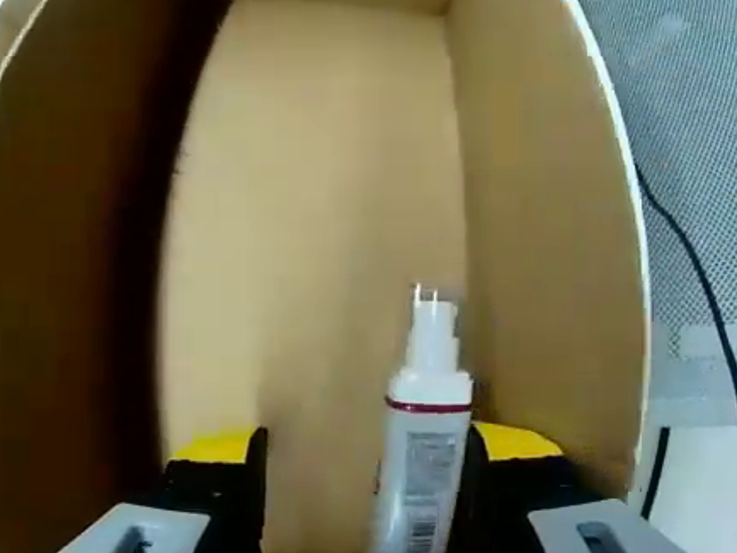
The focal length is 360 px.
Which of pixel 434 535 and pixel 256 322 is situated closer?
pixel 434 535

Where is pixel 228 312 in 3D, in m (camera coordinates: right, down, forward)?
(-0.052, 0.014, 0.128)

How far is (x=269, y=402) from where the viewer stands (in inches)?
4.96

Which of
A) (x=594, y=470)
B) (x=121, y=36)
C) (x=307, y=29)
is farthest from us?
(x=307, y=29)

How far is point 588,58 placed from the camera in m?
0.06

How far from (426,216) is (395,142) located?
0.04 meters

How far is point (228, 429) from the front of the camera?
0.400 ft

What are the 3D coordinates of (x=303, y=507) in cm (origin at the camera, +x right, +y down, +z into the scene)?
(-2.6, 9.3, 12.2)

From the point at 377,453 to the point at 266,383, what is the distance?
0.05 metres

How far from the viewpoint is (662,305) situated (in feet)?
0.56

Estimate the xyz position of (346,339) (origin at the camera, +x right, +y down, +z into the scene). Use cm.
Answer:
(-0.8, 2.4, 13.3)

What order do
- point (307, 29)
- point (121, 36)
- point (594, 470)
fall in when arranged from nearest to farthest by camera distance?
1. point (594, 470)
2. point (121, 36)
3. point (307, 29)

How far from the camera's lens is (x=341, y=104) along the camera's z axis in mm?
146

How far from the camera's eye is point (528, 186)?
0.327 feet

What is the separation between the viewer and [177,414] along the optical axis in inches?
4.69

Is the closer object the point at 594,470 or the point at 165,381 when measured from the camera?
the point at 594,470

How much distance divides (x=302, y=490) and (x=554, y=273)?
120mm

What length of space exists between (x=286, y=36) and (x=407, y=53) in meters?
0.06

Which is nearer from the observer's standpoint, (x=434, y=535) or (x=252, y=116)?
(x=434, y=535)

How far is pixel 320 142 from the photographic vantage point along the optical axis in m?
0.14

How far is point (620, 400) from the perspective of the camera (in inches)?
2.46

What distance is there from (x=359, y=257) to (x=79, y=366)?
11.5 cm
